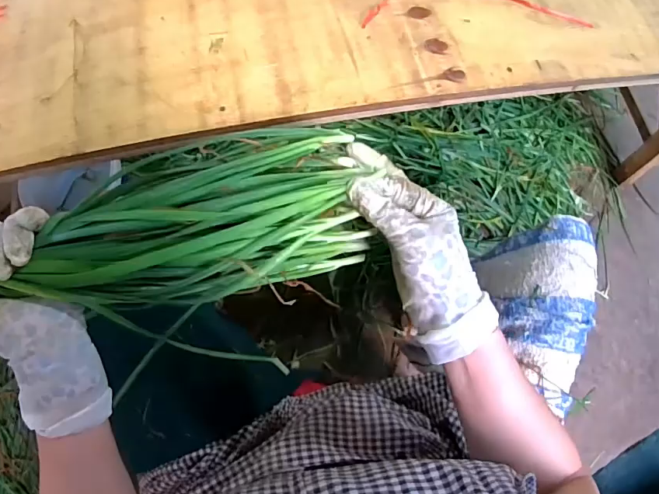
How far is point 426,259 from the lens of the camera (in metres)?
0.32

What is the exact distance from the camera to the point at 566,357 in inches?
19.92

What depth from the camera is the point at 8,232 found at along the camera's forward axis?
25.1 centimetres

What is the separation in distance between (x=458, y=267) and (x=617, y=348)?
100.4 centimetres

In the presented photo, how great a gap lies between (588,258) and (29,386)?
60.4 cm

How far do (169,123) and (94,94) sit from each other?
0.10 m

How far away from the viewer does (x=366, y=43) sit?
1.547ft

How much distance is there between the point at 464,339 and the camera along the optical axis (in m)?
0.32

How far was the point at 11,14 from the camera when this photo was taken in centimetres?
48.2

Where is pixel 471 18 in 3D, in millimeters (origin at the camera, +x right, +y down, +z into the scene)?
(171, -252, 486)

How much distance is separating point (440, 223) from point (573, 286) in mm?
299

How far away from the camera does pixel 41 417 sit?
0.28m

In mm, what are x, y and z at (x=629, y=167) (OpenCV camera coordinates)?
(798, -177, 1064)

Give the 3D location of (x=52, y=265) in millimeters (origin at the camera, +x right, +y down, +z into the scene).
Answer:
(-172, 15, 265)

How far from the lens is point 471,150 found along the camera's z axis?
1039 millimetres

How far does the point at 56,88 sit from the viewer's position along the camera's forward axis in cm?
44.3
